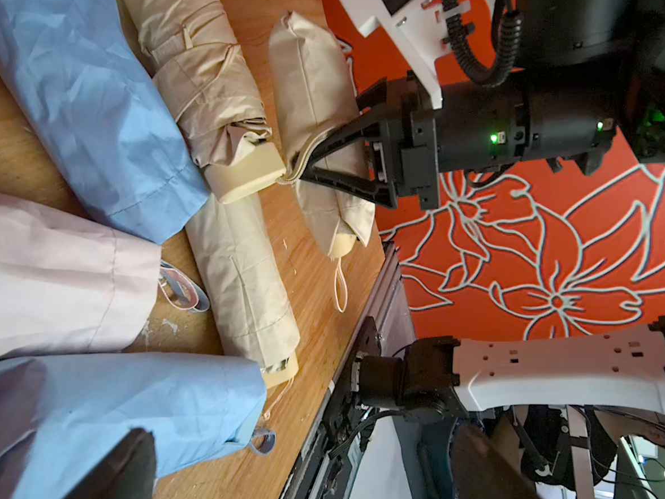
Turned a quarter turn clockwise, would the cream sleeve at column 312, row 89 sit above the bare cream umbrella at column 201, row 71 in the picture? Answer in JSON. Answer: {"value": "no"}
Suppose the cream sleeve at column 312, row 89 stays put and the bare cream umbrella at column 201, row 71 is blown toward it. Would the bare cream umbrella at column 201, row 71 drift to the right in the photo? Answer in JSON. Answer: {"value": "yes"}
